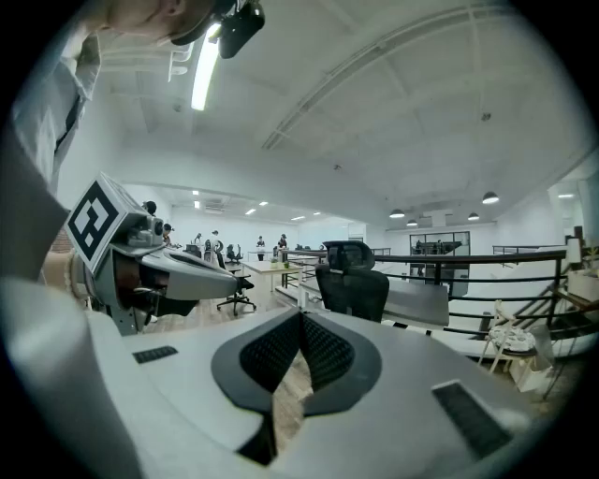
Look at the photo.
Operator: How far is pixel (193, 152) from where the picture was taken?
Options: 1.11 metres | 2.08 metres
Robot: 2.08 metres
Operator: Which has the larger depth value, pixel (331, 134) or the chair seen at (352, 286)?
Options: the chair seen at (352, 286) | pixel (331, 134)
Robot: pixel (331, 134)
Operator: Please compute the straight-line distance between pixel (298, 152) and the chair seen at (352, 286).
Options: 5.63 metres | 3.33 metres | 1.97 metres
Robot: 3.33 metres
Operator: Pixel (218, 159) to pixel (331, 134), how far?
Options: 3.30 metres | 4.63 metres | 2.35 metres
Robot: 2.35 metres
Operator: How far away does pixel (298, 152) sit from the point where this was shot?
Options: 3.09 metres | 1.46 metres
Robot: 3.09 metres
